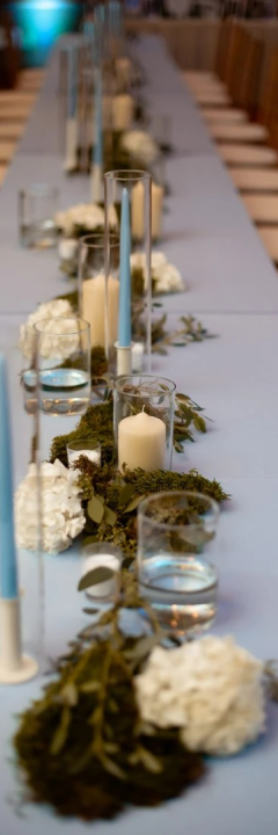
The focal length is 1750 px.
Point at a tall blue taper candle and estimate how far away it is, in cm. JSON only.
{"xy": [124, 274], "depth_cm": 263.0}
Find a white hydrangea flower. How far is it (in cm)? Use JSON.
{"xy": [205, 694], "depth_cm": 182.2}
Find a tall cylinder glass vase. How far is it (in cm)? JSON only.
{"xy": [137, 254], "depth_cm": 323.9}
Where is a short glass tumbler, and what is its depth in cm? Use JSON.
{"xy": [178, 559], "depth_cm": 207.1}
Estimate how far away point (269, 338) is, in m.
3.18
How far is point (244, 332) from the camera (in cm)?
322.2
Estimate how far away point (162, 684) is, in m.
1.84
